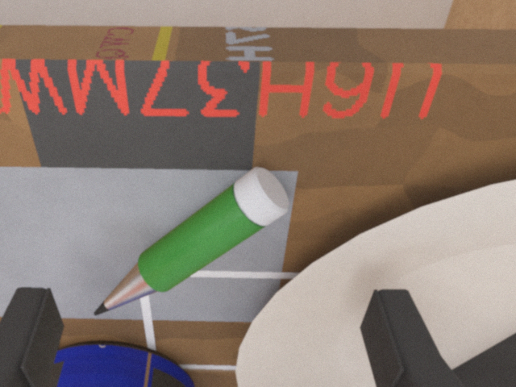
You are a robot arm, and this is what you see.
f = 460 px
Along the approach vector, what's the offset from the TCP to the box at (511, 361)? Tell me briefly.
About 1.9cm, forward only.
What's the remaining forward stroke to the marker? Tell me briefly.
Around 2.0cm to go.
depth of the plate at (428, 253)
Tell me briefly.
Somewhere near 16.1cm.
